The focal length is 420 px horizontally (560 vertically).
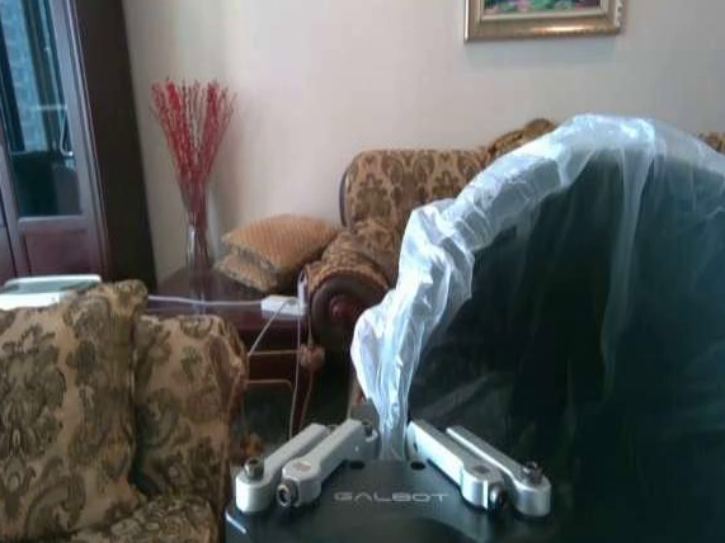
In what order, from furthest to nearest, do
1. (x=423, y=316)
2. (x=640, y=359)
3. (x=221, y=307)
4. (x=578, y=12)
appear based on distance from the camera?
(x=578, y=12) → (x=221, y=307) → (x=640, y=359) → (x=423, y=316)

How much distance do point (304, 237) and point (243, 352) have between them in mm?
847

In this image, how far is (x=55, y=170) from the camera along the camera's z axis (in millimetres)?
1885

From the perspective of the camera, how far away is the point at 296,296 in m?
1.755

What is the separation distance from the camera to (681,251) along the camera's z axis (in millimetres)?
200

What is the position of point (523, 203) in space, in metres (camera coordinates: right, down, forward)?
(0.070, -0.022, 0.181)

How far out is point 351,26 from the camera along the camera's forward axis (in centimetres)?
212.8

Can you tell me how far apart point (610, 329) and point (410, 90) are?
2097 millimetres

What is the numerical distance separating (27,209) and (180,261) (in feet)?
2.359

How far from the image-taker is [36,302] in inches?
60.66

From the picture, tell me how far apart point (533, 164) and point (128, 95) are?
2426mm

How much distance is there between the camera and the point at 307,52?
2.153m

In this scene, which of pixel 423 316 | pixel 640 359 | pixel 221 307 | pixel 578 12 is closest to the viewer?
pixel 423 316

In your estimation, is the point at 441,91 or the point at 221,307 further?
the point at 441,91

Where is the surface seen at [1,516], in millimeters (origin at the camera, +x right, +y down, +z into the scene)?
(-673, 344, 751)

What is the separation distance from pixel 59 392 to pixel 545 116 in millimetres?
2246

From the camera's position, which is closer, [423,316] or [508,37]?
[423,316]

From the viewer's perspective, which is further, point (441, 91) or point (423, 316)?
point (441, 91)

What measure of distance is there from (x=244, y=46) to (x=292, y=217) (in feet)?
2.461

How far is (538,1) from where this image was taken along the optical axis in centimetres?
210.0

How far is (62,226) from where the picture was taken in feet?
6.267

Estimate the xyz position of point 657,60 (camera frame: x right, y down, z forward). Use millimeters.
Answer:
(1516, -817, 2135)

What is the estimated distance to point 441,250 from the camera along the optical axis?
0.543ft
